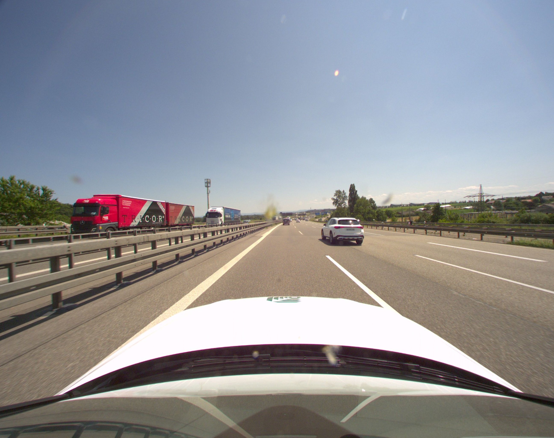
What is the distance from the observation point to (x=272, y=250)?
10.3 m

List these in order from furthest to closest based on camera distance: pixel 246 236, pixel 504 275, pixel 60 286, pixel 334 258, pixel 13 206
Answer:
1. pixel 13 206
2. pixel 246 236
3. pixel 334 258
4. pixel 504 275
5. pixel 60 286

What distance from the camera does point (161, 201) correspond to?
27171 millimetres

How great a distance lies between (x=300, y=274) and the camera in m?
5.65

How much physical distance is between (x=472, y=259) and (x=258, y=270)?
26.3 ft

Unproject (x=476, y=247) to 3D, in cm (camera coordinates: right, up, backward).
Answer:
(1033, -156, -1096)

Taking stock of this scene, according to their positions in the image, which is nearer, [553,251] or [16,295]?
[16,295]

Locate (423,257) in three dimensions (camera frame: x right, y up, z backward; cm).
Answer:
(559, -153, -814)

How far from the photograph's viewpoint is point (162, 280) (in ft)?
17.1

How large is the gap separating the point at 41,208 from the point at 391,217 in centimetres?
7964

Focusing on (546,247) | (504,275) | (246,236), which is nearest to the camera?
(504,275)

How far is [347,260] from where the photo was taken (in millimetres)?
7596

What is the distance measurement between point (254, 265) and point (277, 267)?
78 centimetres

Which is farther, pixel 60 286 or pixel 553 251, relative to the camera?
pixel 553 251

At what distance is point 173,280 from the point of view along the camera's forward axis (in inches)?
207

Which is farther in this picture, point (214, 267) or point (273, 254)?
point (273, 254)

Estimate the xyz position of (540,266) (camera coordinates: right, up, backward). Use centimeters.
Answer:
(825, -152, -660)

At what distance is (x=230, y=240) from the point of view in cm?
1548

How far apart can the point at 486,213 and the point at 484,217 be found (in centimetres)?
77

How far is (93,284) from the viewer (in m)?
4.93

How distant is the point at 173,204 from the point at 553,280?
33.6 meters

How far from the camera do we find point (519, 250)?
9.82m

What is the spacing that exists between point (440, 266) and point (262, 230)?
890 inches
